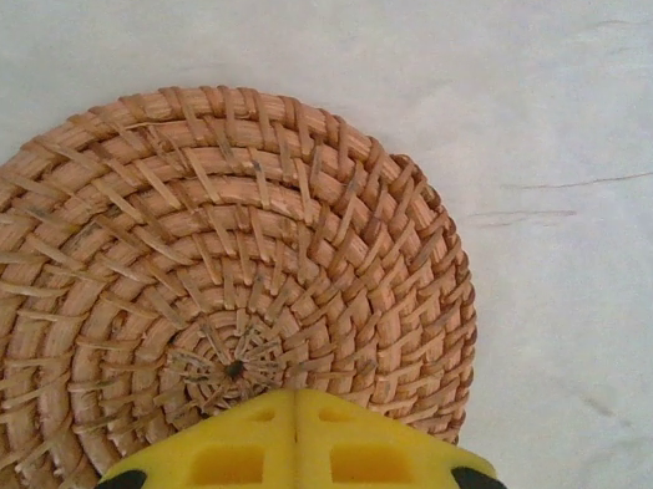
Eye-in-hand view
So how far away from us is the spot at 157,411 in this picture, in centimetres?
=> about 8.4 centimetres
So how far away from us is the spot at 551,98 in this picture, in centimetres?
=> about 11.3 centimetres
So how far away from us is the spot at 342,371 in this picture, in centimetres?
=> about 9.5 centimetres
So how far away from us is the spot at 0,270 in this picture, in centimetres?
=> about 7.1 centimetres
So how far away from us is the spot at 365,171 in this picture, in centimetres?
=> about 9.3 centimetres
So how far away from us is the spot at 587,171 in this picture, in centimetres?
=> about 11.9 centimetres
